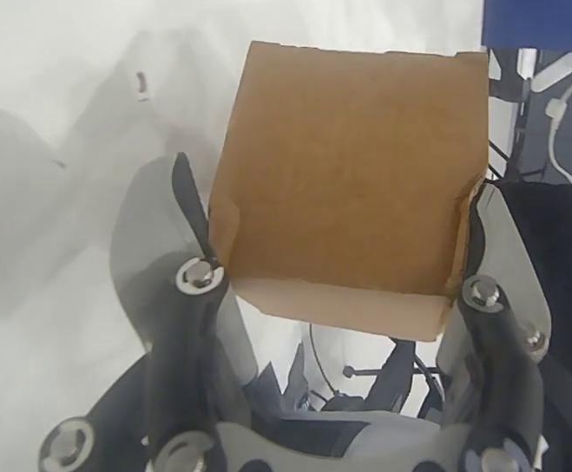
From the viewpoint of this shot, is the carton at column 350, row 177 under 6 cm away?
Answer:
No
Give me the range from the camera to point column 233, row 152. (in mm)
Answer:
Seen from the camera, point column 233, row 152 lies at a depth of 128 mm.
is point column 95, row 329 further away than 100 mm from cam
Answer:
Yes
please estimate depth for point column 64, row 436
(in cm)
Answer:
Point column 64, row 436 sits 7.9 cm from the camera.
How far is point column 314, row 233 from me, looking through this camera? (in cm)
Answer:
From the lens, point column 314, row 233 is about 11.7 cm away.
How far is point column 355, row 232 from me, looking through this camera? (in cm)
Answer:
The range from the camera to point column 355, row 232 is 11.5 cm.
